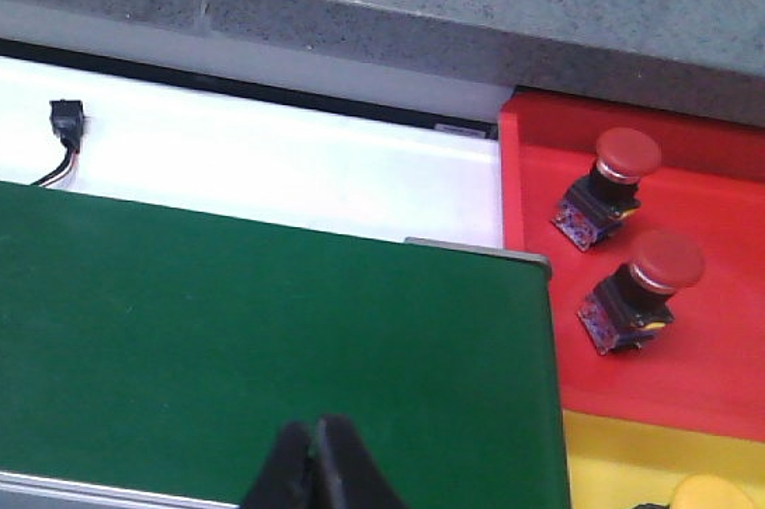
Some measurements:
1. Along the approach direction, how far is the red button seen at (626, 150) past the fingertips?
12 in
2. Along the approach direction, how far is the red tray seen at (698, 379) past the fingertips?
11 in
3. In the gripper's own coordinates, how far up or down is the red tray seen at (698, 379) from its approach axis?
5 in down
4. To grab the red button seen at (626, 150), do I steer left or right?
right
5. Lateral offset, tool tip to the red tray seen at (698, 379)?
9 in right
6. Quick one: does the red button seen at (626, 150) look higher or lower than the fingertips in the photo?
higher
